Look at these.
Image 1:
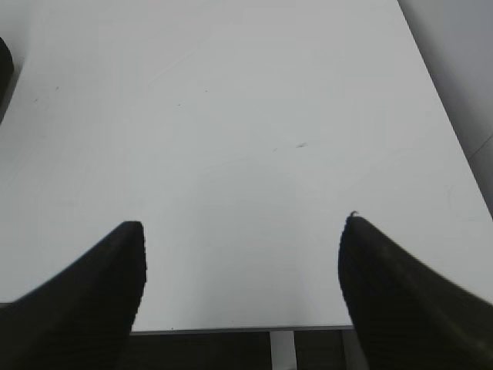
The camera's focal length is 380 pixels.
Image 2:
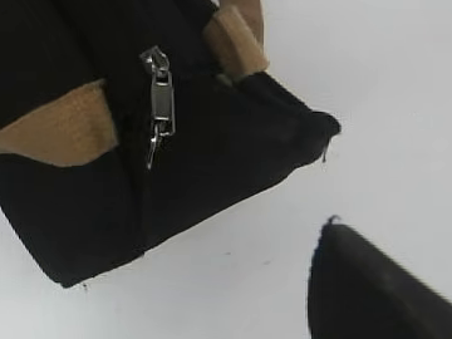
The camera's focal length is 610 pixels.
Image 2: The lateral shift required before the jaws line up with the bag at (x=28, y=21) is 5 cm to the left.
